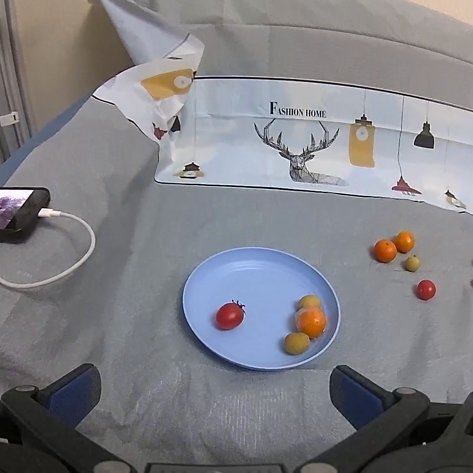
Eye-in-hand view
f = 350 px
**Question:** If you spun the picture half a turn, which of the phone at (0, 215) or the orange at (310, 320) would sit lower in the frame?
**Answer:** the phone

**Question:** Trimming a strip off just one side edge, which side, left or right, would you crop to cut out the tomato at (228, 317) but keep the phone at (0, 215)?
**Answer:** right

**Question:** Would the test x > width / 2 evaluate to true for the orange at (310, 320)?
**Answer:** yes

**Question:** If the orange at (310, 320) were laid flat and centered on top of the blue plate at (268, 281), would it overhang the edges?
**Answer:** no

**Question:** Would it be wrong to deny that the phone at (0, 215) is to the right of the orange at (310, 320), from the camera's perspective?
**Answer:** no

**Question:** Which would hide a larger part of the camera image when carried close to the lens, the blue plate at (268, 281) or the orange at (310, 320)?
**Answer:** the blue plate

